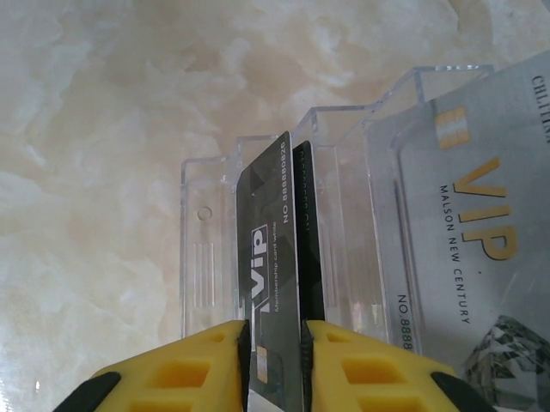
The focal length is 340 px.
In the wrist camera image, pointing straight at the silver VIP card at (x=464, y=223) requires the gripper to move up.
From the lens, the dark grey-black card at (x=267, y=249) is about 11 centimeters away.
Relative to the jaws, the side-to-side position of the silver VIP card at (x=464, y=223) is 5 centimeters right.
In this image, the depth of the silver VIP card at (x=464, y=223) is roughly 9 centimeters.
